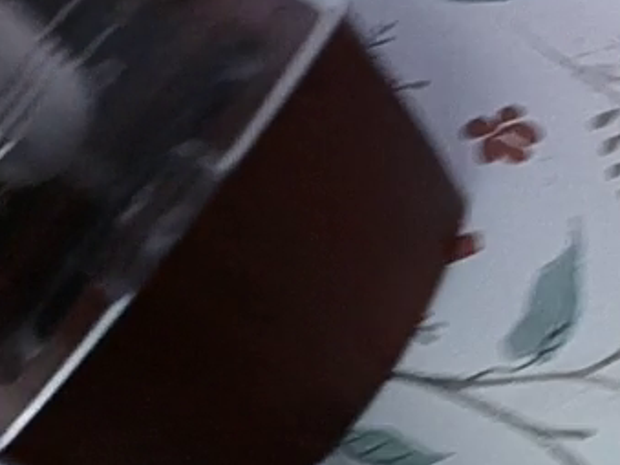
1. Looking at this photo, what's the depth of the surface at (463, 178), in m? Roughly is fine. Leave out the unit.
0.14
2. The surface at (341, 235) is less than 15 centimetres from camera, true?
yes
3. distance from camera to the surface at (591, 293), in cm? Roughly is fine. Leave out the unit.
12
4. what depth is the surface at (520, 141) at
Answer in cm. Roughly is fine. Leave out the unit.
14
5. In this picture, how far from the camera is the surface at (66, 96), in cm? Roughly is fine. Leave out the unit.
7
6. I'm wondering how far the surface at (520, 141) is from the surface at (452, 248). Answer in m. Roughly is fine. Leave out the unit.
0.03
